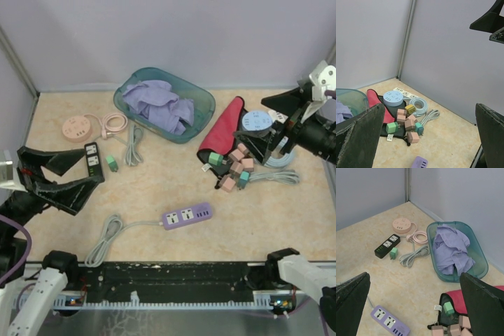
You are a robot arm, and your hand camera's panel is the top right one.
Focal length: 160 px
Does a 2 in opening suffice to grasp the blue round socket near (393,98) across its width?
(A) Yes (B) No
B
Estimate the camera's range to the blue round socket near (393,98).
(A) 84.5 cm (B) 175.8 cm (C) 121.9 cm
A
